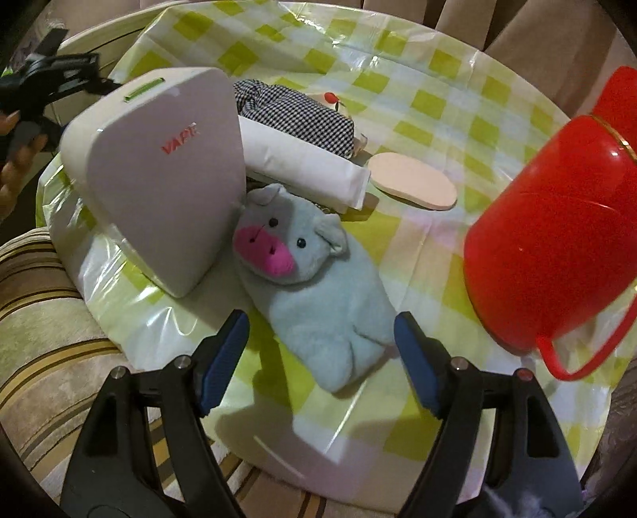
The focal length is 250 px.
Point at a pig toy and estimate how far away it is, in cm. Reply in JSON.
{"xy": [327, 303], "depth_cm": 13.0}
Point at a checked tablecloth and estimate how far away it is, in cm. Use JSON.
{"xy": [438, 100], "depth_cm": 34.4}
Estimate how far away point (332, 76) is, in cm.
36.0
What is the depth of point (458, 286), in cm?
16.9
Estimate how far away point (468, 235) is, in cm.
18.4
